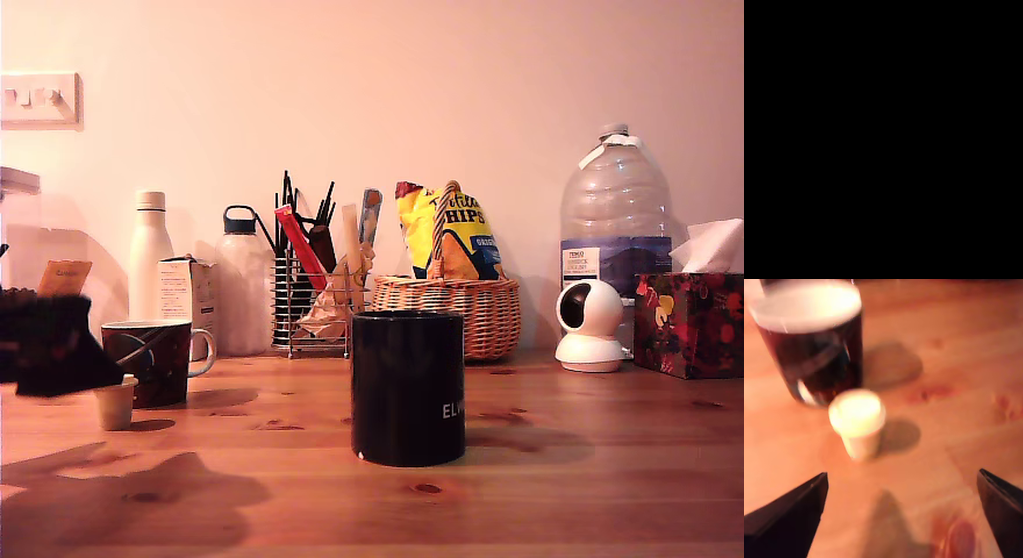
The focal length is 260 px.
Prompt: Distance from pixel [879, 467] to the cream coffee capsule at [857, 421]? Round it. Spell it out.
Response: Four centimetres

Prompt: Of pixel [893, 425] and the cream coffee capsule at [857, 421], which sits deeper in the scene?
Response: Pixel [893, 425]

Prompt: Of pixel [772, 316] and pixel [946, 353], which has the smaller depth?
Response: Pixel [772, 316]

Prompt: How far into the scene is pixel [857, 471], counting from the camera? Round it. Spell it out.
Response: Nineteen centimetres

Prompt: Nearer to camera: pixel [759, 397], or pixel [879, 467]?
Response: Pixel [879, 467]

